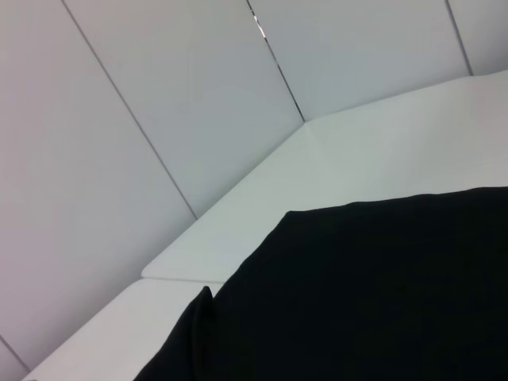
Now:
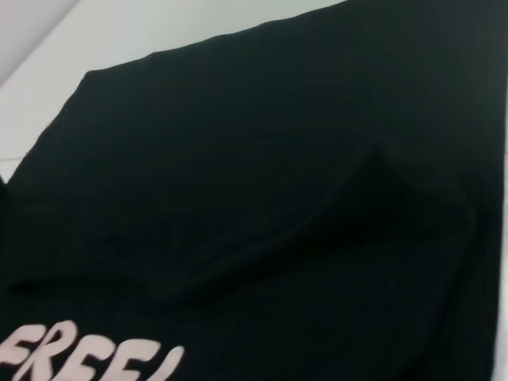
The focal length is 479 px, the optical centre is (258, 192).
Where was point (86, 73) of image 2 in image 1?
[287, 212]
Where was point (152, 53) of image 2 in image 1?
[351, 203]
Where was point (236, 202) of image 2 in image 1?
[461, 371]
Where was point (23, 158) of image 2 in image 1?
[226, 281]
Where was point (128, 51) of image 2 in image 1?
[326, 196]
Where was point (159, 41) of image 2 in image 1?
[358, 190]
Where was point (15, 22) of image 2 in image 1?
[225, 161]
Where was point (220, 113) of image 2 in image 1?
[432, 270]
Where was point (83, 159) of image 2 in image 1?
[285, 293]
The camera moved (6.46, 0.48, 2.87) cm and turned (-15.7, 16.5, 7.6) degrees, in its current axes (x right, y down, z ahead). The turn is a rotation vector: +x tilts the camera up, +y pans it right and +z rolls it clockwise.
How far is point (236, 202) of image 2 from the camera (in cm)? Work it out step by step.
In image 1: (461, 371)
Lens distortion: small
Corrected for the turn = (461, 371) rotated by (15.7, -16.5, -7.6) degrees = (316, 208)
Parallax in x = 316 - 236 = 80 px
Pixels from centre = 316 - 258 = 58 px
Depth = (focal length * move right - pixels from centre * move ahead) / parallax = (479 * 6.46 - 58 * 2.87) / 80 = (3094.34 - 166.46) / 80 = 2927.88 / 80 = 36.6 cm
